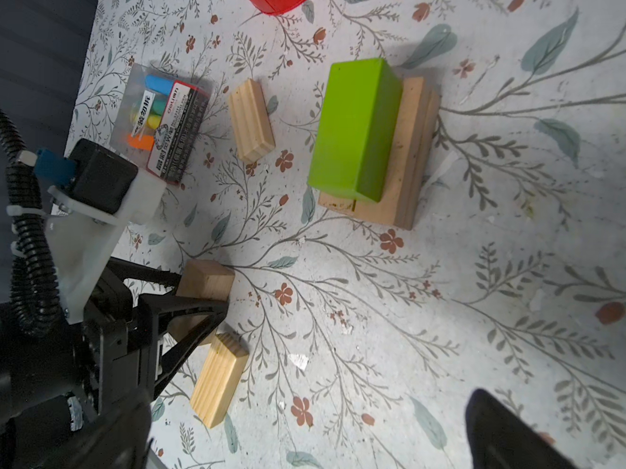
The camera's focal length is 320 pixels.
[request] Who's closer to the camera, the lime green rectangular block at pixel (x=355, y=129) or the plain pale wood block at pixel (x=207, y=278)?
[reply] The lime green rectangular block
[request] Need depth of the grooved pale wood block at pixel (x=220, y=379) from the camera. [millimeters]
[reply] ~244 millimeters
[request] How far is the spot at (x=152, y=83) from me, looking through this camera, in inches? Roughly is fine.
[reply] ~13 inches
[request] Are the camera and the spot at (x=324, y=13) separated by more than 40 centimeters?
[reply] Nope
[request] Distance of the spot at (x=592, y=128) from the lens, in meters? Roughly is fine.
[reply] ~0.15 meters
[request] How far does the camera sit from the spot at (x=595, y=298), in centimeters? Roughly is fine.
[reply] ~14 centimeters
